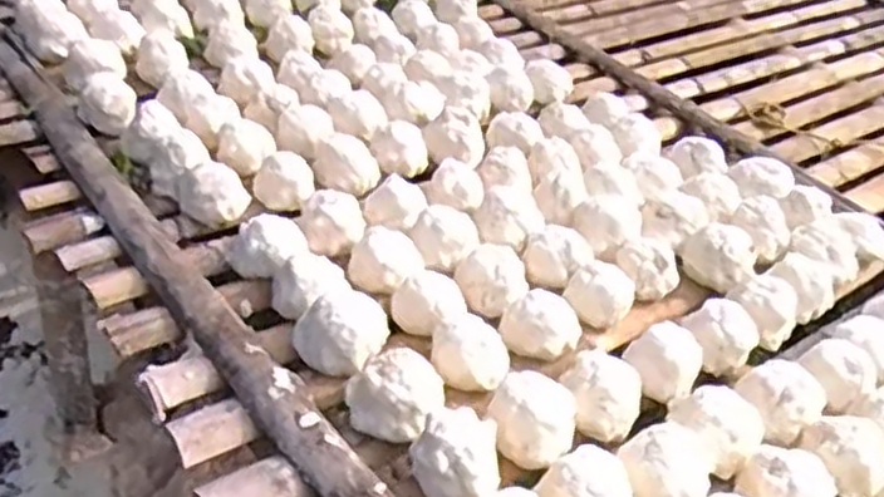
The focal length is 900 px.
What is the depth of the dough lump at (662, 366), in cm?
88.1
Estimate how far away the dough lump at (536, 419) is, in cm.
78.2
